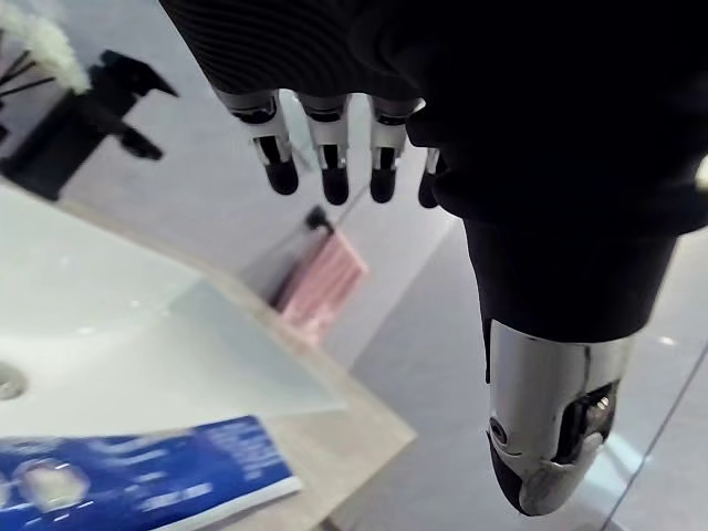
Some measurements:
Q1. In this picture, how far from the camera is the spot at pixel <367, 56> in m?
A1. About 0.063 m.

Q2. In this picture, how far from the camera is the spot at pixel <425, 514> in m?
A2. About 1.099 m.

Q3. I want to know how far the spot at pixel <568, 402> is from the camera. Measure in m.
A3. About 0.083 m.

Q4. what depth is the spot at pixel <542, 444> at
Measure in m.
A4. About 0.092 m.

Q5. Between the spot at pixel <352, 248> and the spot at pixel <367, 87>, which is further from where the shot was taken?
A5. The spot at pixel <352, 248>.

Q6. How far does the camera sit from the spot at pixel <326, 293> in m?
A6. About 1.055 m.

Q7. What is the true 3D distance from the spot at pixel <352, 248> to the spot at pixel <542, 444> in m?
A7. About 0.975 m.

